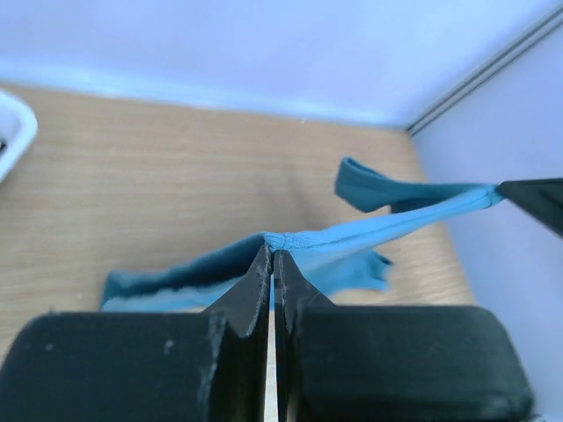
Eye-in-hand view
What's the depth of point (92, 180) in this frame, in cm?
=> Estimated at 48.8 centimetres.
How far is point (316, 188) from me, looking through this camera, in cm?
=> The depth is 67.8 centimetres.
From the camera's point of view, is point (83, 63) or point (547, 253) farther away?
=> Point (547, 253) is the more distant one.
what depth is point (311, 222) at
[cm]
=> 64.0 centimetres.
Say the depth of point (406, 42). [cm]
=> Close to 65.0 centimetres.
I want to know how far point (288, 309) is from the camera. [cm]
=> 8.2 centimetres or so.
